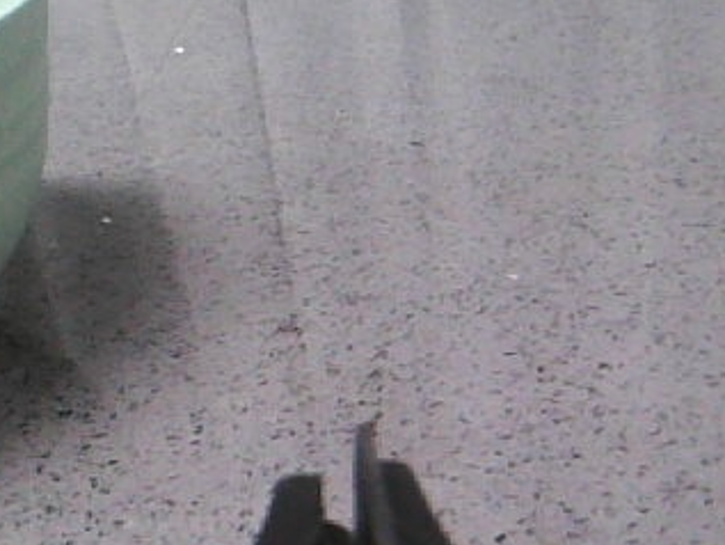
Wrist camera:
Prompt: The spot at (81, 186) is how far from the camera?
Response: Approximately 420 mm.

Prompt: In this picture, how far from the camera is the spot at (591, 479)?
Response: That's 240 mm.

Prompt: What distance is the spot at (632, 72) from the camera at?
Response: The depth is 459 mm.

Prompt: Pick the nearer of the spot at (17, 62) and the spot at (431, 154).
Response: Closer: the spot at (17, 62)

Prompt: The spot at (431, 154) and the spot at (591, 479): distance?
Response: Best guess: 189 mm.

Prompt: How far away from the viewer does the spot at (122, 246) sit?
Response: The depth is 368 mm.

